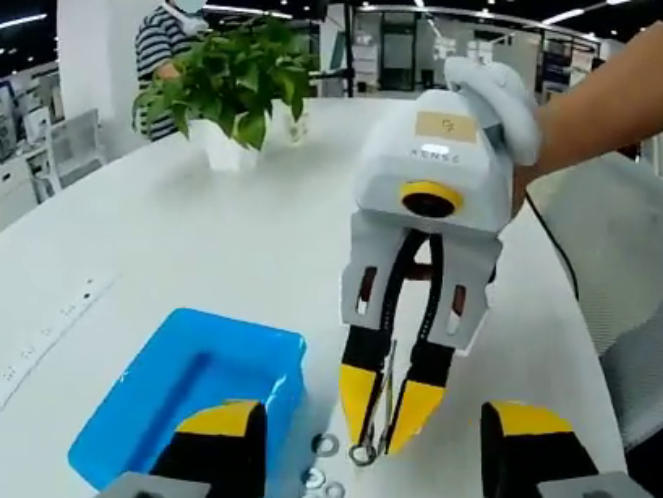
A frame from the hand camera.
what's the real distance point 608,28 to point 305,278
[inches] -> About 263.7 inches apart.
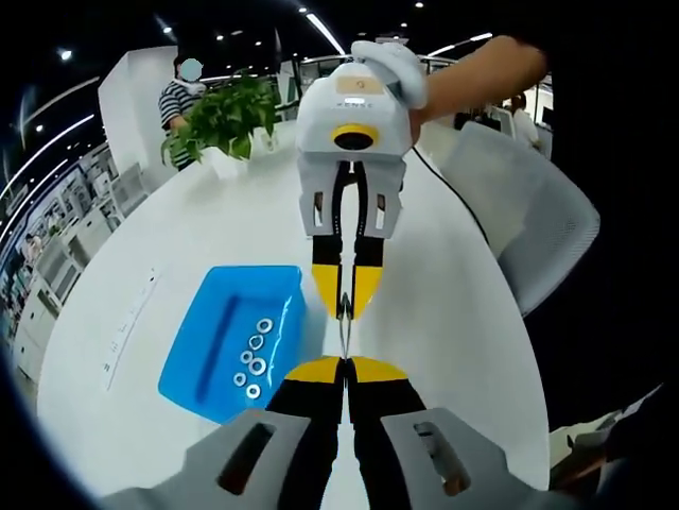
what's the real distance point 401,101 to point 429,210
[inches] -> About 11.7 inches apart.
